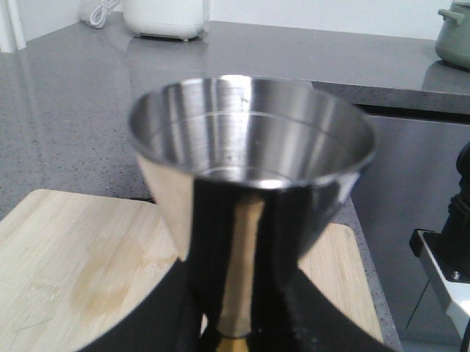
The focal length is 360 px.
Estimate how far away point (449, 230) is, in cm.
43.0
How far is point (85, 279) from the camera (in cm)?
24.3
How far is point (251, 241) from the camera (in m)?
0.06
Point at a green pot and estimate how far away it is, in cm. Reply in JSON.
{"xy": [455, 36], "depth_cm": 86.9}
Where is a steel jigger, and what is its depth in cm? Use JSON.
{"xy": [250, 161], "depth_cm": 12.0}
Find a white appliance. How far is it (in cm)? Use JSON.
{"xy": [166, 19], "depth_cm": 91.1}
